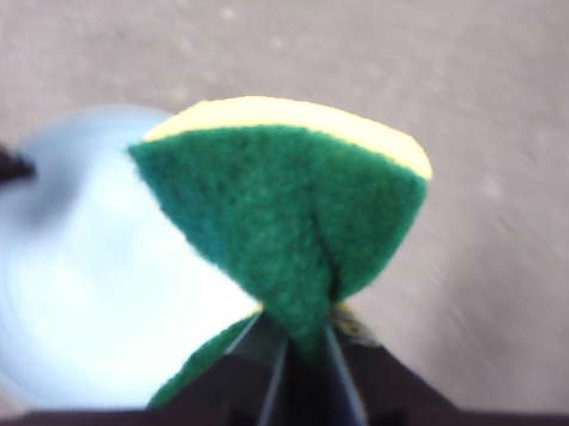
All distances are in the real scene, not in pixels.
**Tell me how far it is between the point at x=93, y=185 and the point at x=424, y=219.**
283 mm.

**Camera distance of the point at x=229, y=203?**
116 mm.

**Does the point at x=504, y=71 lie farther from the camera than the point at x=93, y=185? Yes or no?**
Yes.

